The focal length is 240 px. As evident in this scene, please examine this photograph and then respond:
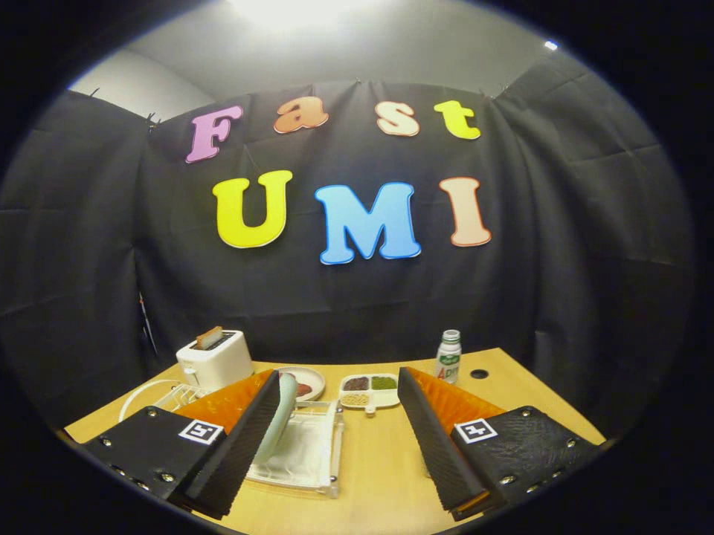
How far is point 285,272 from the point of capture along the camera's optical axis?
2.640 feet

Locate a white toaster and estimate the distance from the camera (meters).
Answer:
(214, 360), 0.447 meters

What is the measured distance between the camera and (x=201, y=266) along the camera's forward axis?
77.6cm

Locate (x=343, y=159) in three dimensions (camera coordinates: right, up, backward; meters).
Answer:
(-0.047, 0.468, -0.835)

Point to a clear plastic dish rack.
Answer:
[310, 456]

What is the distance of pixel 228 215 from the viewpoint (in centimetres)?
79.9

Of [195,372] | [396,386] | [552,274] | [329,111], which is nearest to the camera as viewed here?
[195,372]

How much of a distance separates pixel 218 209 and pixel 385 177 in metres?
0.644

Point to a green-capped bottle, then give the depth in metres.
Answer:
(448, 357), 0.441 metres

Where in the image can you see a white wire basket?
(182, 395)

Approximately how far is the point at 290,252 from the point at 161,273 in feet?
1.877

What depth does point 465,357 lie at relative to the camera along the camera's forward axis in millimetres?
645

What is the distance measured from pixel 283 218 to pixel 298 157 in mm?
284

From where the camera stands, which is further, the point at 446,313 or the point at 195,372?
the point at 446,313

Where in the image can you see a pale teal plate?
(280, 417)

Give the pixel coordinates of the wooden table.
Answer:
[382,475]

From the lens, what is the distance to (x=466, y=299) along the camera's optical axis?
84.5cm

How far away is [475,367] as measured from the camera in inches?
22.35

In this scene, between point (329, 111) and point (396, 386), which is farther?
point (329, 111)

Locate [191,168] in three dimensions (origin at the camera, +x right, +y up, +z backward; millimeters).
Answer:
(-694, 499, -780)

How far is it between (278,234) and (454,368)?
713 millimetres

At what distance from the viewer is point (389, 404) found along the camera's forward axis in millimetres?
443

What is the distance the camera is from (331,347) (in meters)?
0.808
